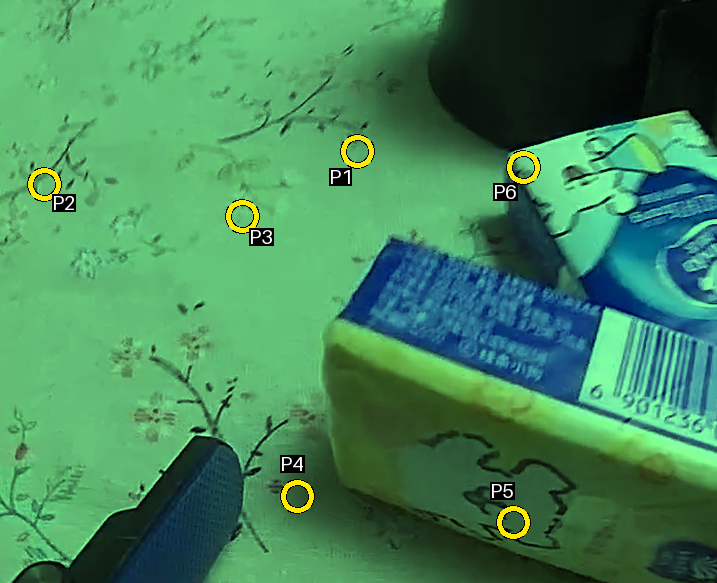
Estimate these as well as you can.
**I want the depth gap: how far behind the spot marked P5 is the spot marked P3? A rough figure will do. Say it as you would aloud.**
seven centimetres

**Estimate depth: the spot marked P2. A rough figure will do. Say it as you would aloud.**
eighteen centimetres

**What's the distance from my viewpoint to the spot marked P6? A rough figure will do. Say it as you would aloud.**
fourteen centimetres

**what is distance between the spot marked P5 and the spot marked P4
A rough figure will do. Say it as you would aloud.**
five centimetres

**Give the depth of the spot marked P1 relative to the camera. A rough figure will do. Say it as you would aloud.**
eighteen centimetres

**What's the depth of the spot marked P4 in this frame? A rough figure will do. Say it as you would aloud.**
twelve centimetres

